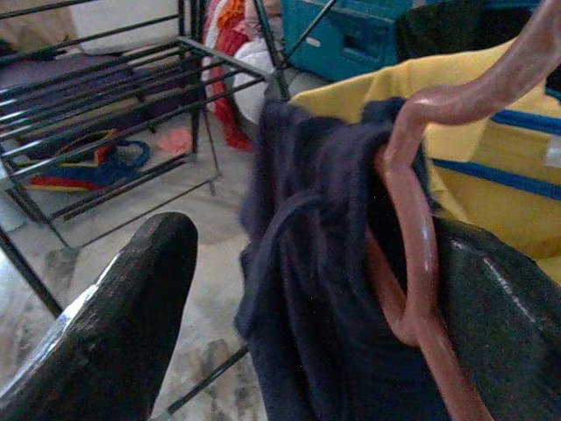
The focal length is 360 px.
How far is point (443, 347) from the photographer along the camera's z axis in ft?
0.266

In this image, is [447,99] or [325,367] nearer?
[447,99]

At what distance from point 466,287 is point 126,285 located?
0.069 metres

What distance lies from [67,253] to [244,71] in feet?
2.522

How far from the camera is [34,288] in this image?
0.531m

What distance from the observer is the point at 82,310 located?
0.061 m

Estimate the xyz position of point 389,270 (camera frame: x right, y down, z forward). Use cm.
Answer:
(2.9, 1.7, 9.9)

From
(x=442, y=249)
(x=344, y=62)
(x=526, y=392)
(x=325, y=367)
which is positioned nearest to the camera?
(x=526, y=392)

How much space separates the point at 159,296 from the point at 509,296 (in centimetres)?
6.9

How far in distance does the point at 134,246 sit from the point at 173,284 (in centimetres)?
1.3

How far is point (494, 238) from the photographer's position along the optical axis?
7.7 cm

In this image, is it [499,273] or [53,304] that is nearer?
[499,273]

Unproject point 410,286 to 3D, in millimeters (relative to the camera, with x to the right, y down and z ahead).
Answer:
(31, 19, 88)

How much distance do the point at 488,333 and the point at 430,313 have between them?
1.5cm

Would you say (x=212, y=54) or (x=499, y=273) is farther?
(x=212, y=54)

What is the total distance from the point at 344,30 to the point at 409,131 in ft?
2.623

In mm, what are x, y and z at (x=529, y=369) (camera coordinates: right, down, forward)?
(42, 27, 61)

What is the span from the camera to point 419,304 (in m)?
0.085

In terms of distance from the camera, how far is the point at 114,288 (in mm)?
65

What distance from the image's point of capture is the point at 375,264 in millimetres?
101

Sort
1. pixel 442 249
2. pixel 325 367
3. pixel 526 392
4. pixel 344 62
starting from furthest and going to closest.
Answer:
pixel 344 62 → pixel 325 367 → pixel 442 249 → pixel 526 392

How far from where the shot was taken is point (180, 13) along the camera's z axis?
0.892 meters

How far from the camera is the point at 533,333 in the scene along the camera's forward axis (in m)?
0.059
